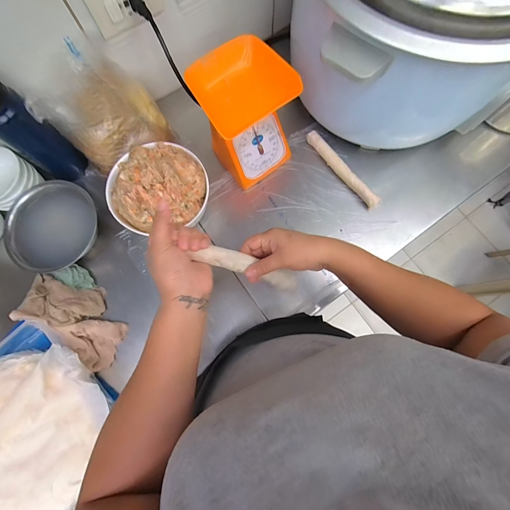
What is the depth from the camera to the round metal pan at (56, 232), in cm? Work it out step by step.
Edges: (4, 228), (97, 228)
Real size parallel to the image plane ≈ 17.4 cm
Apparent size = 97 − 4 = 93 px
Focal length ≈ 270 px
Depth = focal length × real size / apparent size = 270 × 17.4 / 93 = 50.5 cm
